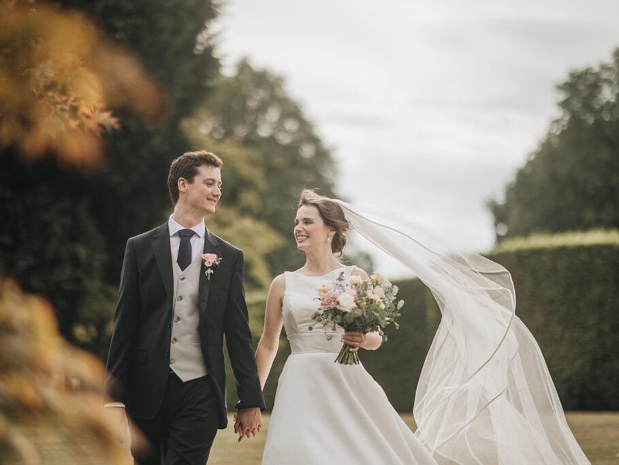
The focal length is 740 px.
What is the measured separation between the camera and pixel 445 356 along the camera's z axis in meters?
5.66

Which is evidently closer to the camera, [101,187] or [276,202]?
[101,187]

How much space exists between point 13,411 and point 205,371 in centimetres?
323

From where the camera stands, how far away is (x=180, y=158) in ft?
15.7

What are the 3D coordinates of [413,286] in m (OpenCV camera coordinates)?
(2.21, 1.13, 15.75)

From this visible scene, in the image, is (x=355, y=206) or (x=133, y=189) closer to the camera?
(x=355, y=206)

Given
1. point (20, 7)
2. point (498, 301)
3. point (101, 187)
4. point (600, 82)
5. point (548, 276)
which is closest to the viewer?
point (20, 7)

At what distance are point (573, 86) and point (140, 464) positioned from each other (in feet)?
95.4

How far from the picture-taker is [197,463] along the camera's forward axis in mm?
4218

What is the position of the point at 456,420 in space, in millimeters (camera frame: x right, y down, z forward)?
(1102, 1406, 5553)

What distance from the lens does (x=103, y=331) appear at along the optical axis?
56.8 ft

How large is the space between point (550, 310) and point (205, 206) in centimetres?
1038

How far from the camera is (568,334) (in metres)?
13.3

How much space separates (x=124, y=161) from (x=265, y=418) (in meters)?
6.95

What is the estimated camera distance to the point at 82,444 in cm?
126

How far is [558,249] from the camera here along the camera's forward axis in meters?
13.8

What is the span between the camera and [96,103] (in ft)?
16.4

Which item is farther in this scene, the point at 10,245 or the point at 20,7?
the point at 10,245

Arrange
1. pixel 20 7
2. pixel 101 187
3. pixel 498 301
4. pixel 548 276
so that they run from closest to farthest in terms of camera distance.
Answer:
pixel 20 7, pixel 498 301, pixel 548 276, pixel 101 187

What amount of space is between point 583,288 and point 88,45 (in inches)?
502

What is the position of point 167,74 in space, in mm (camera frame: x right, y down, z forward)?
(-3524, -3923, 18559)

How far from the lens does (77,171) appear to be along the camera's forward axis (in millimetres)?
16506

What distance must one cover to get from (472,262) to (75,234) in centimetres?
1256
